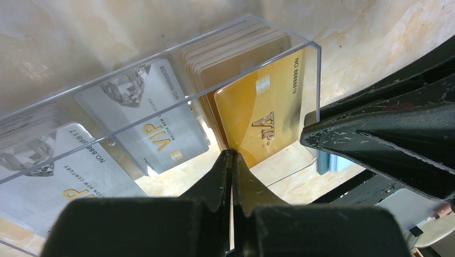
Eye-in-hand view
Operator: Would the stowed card at pixel [163, 142] survive a crop that discards everything to the right of the gripper?
Robot: Yes
Operator: Which side of the stowed card at pixel [163, 142], left or right as the camera sees it, would you poke so that it slides closer to the orange-yellow credit card at pixel [258, 101]?
Robot: Left
